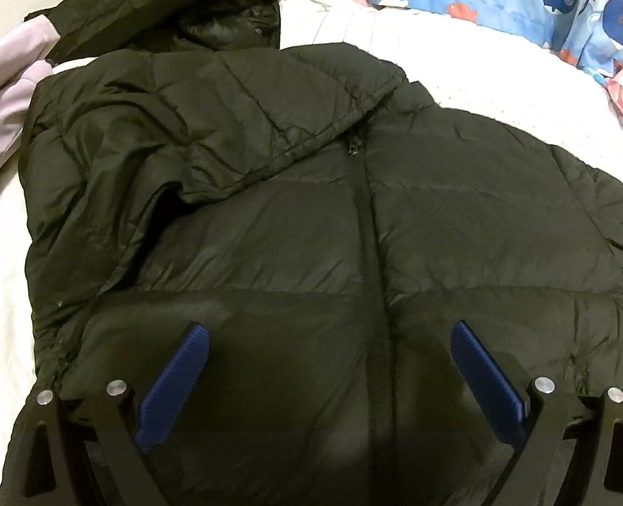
Operator: Point to a black puffer jacket, then give the depth in cm.
Robot: (308, 219), 17cm
Operator: Check: the white bed at (471, 69) nearer than 20cm to camera?
Robot: no
Operator: How far does point (250, 352) sit from point (97, 195)? Round it.
Robot: 11cm
Operator: What's the depth of point (478, 420) in this frame? Round it.
Robot: 10cm
